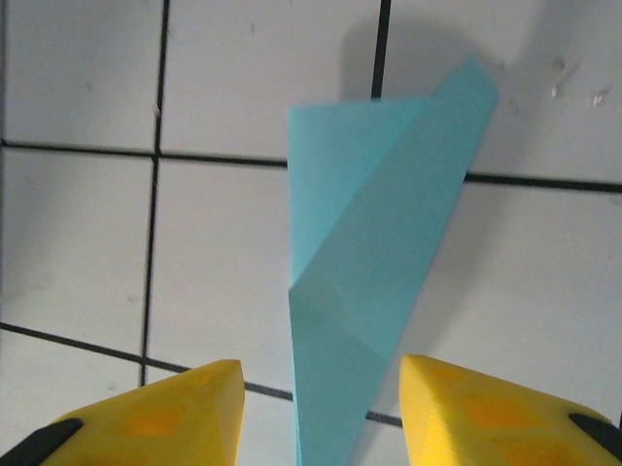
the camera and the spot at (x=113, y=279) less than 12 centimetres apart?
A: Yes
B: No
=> B
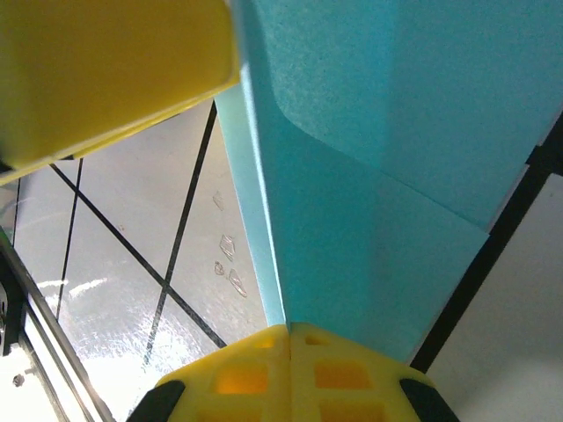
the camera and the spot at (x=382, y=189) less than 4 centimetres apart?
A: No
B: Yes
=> A
